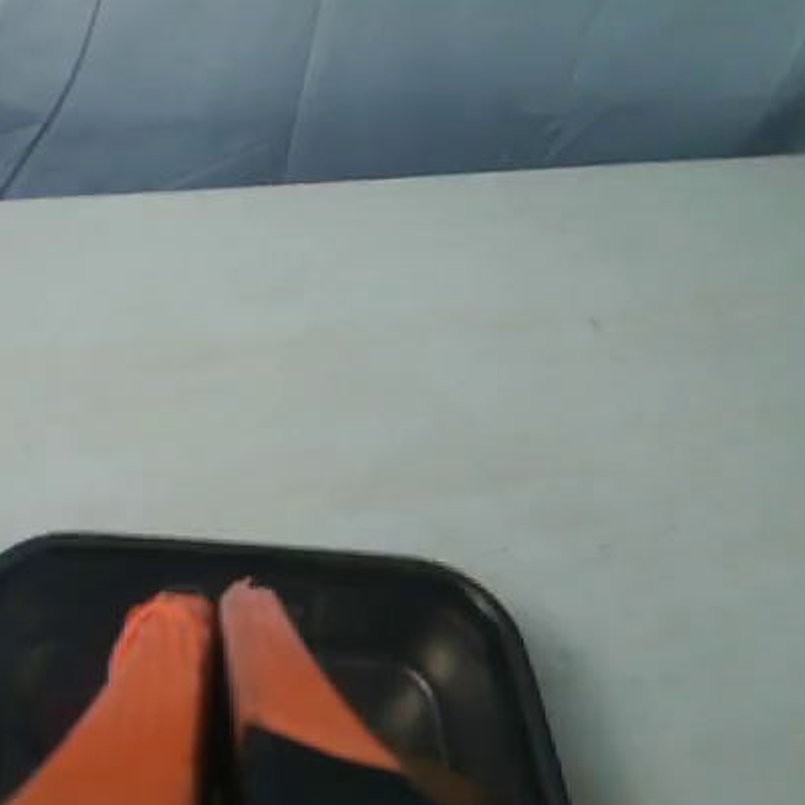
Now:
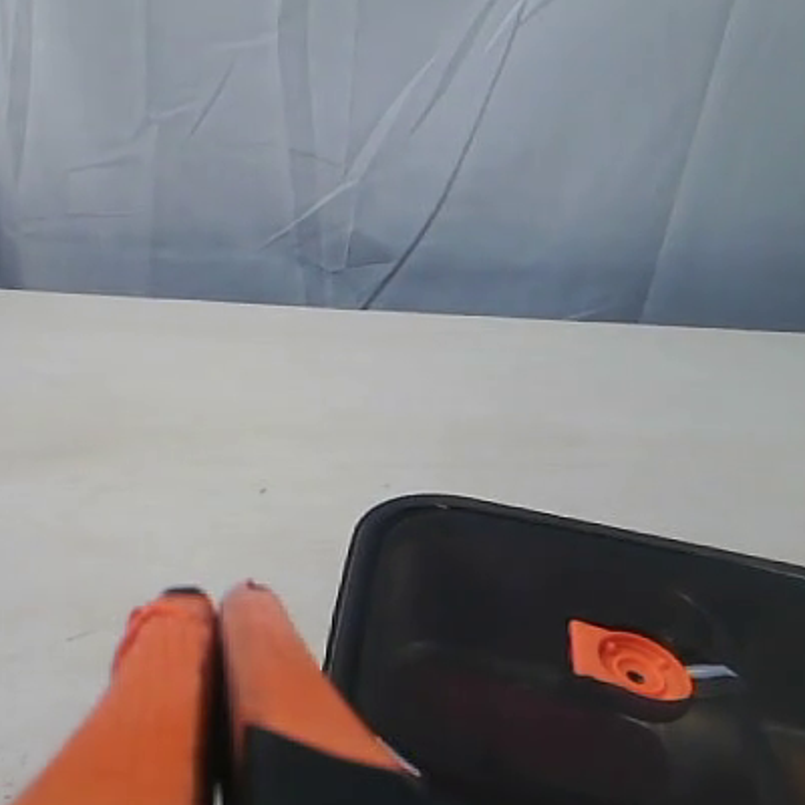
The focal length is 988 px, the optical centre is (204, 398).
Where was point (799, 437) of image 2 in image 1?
[402, 321]
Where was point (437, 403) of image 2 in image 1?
[78, 335]
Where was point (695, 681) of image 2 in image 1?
hidden
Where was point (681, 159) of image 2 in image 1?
[313, 6]
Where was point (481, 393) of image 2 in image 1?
[122, 313]
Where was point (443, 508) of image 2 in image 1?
[48, 564]
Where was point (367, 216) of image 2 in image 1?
[1, 82]
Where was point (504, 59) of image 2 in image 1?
out of view
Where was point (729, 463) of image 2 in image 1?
[338, 368]
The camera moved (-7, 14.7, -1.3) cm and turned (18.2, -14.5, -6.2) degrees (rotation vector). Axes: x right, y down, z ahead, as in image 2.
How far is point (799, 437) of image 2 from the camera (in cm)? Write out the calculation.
In image 1: (402, 321)
Lens distortion: small
Corrected for the turn = (402, 321) rotated by (-18.2, 14.5, 6.2) degrees = (685, 688)
Disparity in y = 688 − 437 = 251 px
Pixels from centre = 688 − 398 = 290 px
Depth = (focal length × move down − pixels from centre × move ahead) / disparity = (988 × 14.7 − 290 × (-1.3)) / 251 = (14523.6 − (-377)) / 251 = 14900.6 / 251 = 59.4 cm
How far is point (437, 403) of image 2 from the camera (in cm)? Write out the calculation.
In image 1: (78, 335)
Lens distortion: small
Corrected for the turn = (78, 335) rotated by (-18.2, 14.5, 6.2) degrees = (321, 656)
Disparity in y = 656 − 403 = 253 px
Pixels from centre = 656 − 398 = 258 px
Depth = (focal length × move down − pixels from centre × move ahead) / disparity = (988 × 14.7 − 258 × (-1.3)) / 253 = (14523.6 − (-335.4)) / 253 = 14859 / 253 = 58.7 cm
